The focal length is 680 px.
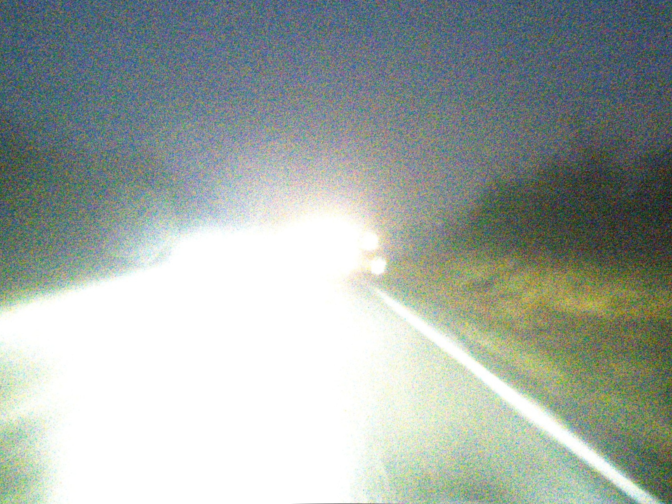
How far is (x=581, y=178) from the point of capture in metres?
23.3

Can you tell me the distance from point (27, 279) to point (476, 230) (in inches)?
824

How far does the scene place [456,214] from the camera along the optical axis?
3773cm

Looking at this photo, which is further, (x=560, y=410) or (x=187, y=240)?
(x=187, y=240)

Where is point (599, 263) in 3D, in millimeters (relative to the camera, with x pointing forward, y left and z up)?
(19328, -7549, -321)

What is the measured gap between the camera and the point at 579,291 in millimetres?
17420

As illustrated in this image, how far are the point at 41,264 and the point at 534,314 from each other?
1697cm

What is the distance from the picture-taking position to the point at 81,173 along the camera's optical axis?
3504 centimetres

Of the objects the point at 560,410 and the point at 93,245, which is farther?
the point at 93,245

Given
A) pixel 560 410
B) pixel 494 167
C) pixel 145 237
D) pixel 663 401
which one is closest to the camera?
pixel 560 410

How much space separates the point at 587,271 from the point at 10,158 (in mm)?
22495

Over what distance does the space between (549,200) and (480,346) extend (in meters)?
14.0

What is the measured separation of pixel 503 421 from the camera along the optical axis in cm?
630

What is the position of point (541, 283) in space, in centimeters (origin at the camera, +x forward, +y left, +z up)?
(2112, -642, -95)

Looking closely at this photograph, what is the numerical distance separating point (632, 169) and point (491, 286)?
7299 mm

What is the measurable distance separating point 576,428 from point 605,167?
689 inches

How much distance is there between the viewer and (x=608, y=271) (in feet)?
58.5

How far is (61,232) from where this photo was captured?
27.0 meters

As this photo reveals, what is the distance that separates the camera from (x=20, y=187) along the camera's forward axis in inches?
1106

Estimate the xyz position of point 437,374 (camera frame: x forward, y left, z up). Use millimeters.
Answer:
(8531, -1279, -1464)

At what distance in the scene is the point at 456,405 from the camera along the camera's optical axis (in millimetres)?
6800

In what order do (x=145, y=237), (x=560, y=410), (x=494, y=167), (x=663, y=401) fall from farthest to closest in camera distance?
(x=145, y=237) → (x=494, y=167) → (x=663, y=401) → (x=560, y=410)
